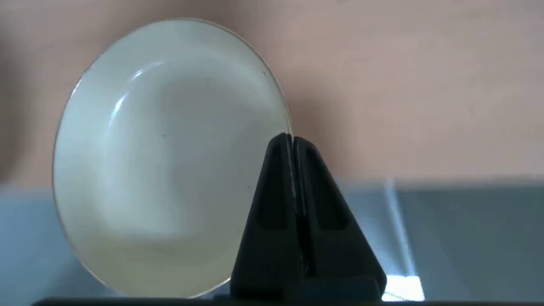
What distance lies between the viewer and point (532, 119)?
0.549 feet

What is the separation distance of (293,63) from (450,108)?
11.0cm

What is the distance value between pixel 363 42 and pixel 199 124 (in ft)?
0.42

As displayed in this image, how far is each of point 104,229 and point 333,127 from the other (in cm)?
16.7

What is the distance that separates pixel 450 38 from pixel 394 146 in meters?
0.08

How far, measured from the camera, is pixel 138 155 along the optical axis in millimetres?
193

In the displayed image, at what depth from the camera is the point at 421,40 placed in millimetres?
189

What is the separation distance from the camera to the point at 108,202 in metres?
0.19

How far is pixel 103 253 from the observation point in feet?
0.56

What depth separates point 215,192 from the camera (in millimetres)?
177

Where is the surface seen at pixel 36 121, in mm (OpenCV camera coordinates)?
(-210, -27, 247)

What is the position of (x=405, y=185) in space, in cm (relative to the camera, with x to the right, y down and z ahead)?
(8.7, 2.2, 17.8)

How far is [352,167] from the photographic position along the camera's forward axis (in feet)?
0.60

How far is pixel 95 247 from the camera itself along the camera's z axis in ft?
0.56
